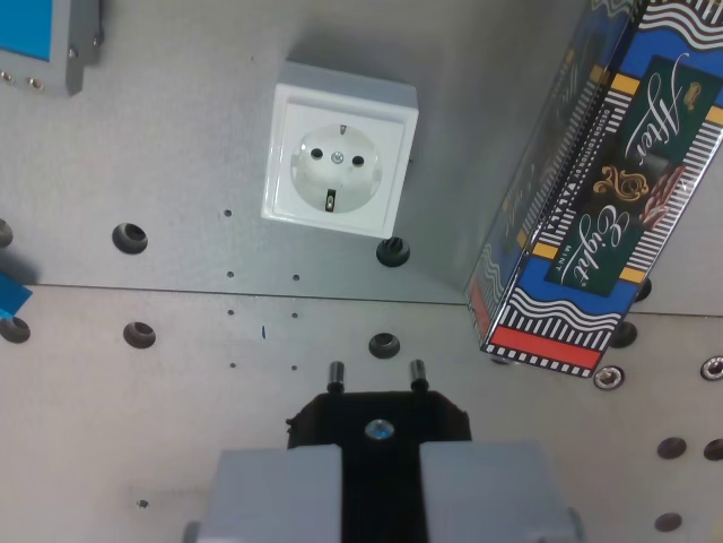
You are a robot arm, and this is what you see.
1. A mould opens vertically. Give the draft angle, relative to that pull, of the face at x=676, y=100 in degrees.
89 degrees
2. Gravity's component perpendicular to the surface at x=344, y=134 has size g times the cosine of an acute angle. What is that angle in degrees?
51 degrees
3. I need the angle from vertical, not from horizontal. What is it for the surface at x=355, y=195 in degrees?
21 degrees
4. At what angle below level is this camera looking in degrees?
63 degrees
